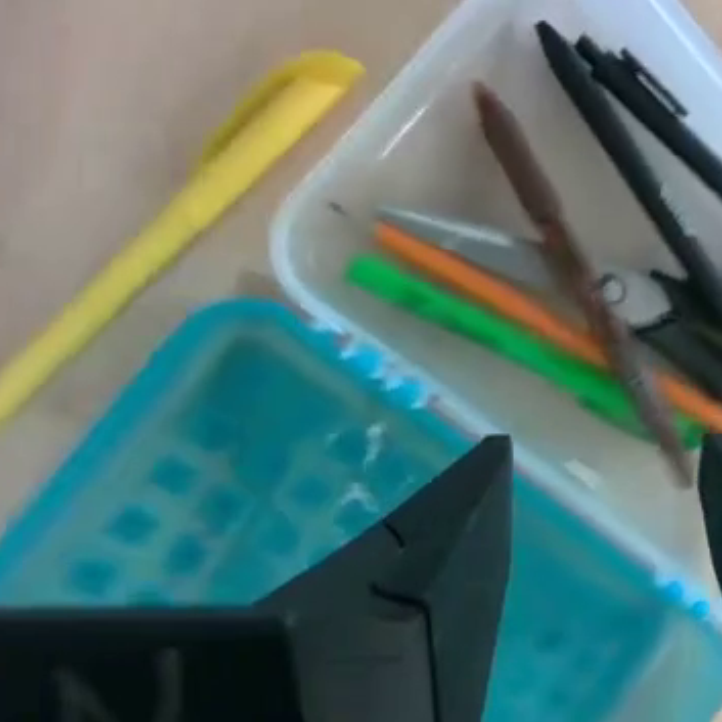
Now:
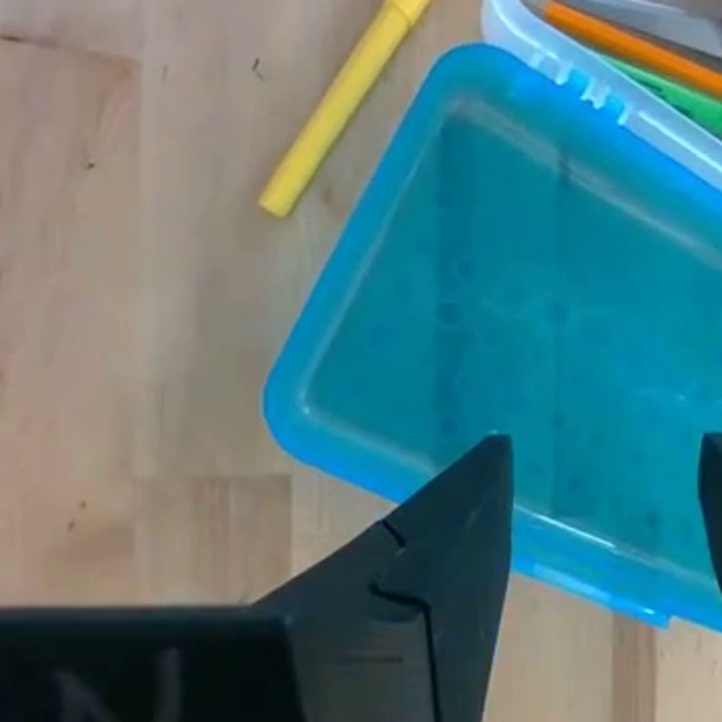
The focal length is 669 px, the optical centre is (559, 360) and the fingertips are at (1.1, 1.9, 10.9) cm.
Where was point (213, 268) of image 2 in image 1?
out of view
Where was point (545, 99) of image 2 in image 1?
[337, 358]
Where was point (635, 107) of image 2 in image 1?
[437, 394]
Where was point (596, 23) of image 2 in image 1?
[438, 256]
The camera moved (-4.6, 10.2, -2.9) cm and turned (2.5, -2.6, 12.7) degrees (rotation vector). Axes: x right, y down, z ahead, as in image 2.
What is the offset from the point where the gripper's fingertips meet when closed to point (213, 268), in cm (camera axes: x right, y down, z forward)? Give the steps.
Match in image 1: out of view, so can't triangulate
Estimated depth ~ 20.3 cm
Right of the camera = (x - centre x) * depth / focal length = (213 - 559) * 20.3 / 669 = -10.5 cm
Down from the camera = (y - centre y) * depth / focal length = (268 - 360) * 20.3 / 669 = -2.8 cm
Offset = (right, down, depth) - fingertips = (-10.5, -2.8, 20.3) - (1.1, 1.9, 10.9) = (-11.6, -4.7, 9.4) cm
Would the fingertips close on that exact spot? no
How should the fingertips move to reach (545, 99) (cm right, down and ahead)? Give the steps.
Match in image 1: (337, 358)
Lens distortion: small
Corrected for the turn = (337, 358) rotated by (-2.5, 2.6, -12.7) degrees = (378, 432)
Shift in y = 432 - 99 = 333 px
Pixels from centre = 432 - 360 = 72 px
Depth = (focal length * move down - pixels from centre * move ahead) / shift = (669 * 10.2 - 72 * (-2.9)) / 333 = (6823.8 - (-208.8)) / 333 = 7032.6 / 333 = 21.1 cm
Right of the camera = (x - centre x) * depth / focal length = (545 - 559) * 21.1 / 669 = -0.4 cm
Down from the camera = (y - centre y) * depth / focal length = (99 - 360) * 21.1 / 669 = -8.2 cm
Offset = (right, down, depth) - fingertips = (-0.4, -8.2, 21.1) - (1.1, 1.9, 10.9) = (-1.5, -10.1, 10.2) cm
Would the fingertips close on that exact spot? no
